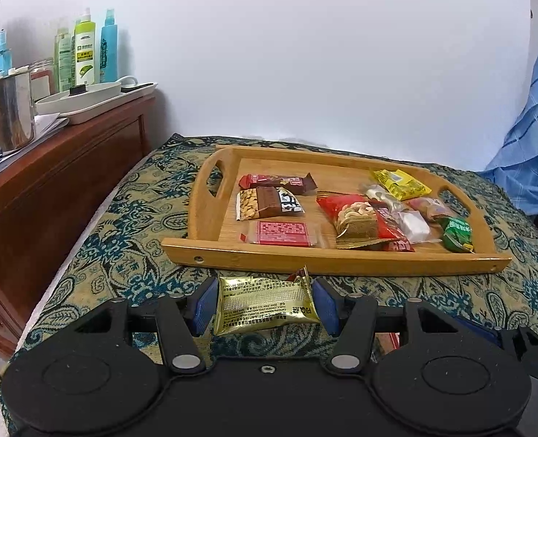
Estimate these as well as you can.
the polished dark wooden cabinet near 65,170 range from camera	26 cm.
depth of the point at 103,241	26 cm.
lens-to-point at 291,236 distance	25 cm.
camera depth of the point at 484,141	59 cm.
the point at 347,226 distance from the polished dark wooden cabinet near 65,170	33 cm.
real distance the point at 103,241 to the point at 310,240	22 cm.
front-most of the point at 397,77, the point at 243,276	The point at 243,276.
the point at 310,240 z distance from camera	25 cm.
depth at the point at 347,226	23 cm.
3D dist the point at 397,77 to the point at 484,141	35 cm.
